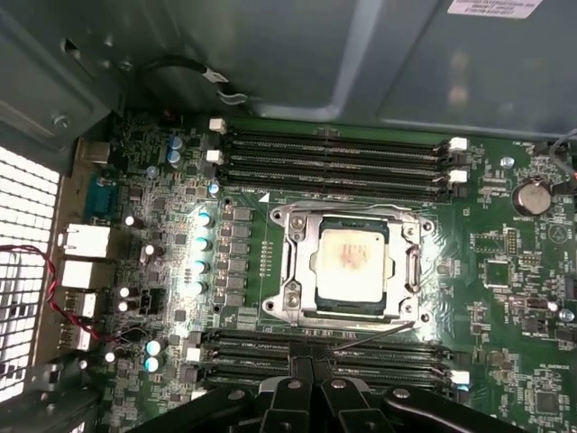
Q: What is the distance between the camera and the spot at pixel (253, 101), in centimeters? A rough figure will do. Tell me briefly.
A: Somewhere near 22 cm.
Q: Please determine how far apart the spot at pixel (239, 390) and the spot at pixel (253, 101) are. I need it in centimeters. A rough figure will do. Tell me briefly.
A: That's roughly 17 cm.
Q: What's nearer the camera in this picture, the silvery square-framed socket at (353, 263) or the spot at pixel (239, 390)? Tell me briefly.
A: The spot at pixel (239, 390) is closer.
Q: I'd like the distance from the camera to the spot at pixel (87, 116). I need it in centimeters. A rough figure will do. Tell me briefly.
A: I'd say 17 cm.
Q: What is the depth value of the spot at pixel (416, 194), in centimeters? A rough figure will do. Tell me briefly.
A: I'd estimate 22 cm.
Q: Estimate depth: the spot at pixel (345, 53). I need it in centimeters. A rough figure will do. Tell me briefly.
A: It's roughly 17 cm from the lens.
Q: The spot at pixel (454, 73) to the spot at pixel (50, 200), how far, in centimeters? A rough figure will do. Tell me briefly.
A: That's roughly 21 cm.
